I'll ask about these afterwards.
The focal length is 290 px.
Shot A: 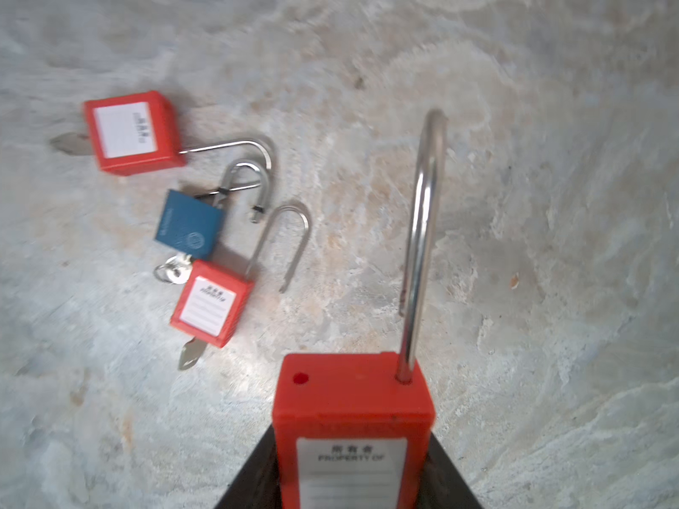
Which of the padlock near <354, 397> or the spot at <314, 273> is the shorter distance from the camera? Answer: padlock near <354, 397>
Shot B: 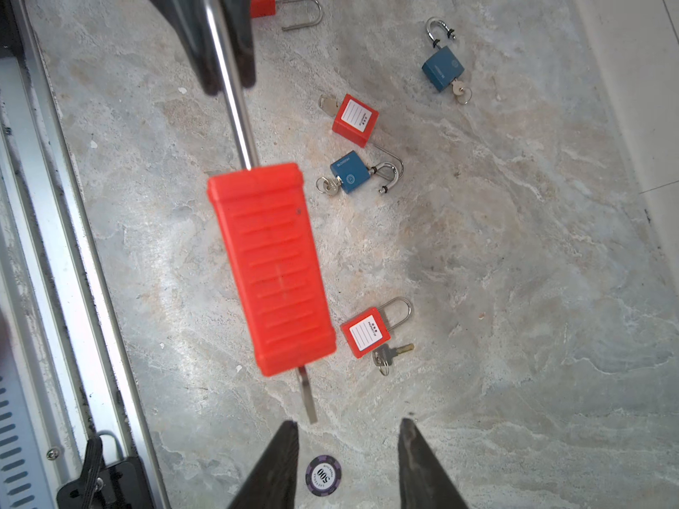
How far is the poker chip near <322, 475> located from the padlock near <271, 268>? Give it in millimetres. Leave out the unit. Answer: 334
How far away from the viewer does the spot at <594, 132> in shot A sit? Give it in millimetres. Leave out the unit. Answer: 214
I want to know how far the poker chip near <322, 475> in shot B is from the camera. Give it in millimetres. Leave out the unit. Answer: 308
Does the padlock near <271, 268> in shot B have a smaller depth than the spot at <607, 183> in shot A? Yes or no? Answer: Yes.
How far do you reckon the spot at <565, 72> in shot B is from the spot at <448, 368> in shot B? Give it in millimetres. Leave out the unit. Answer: 446
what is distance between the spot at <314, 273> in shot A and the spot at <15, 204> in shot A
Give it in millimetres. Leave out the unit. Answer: 209
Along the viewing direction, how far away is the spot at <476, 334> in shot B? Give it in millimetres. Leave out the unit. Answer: 363
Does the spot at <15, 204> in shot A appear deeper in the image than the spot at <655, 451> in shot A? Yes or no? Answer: No.
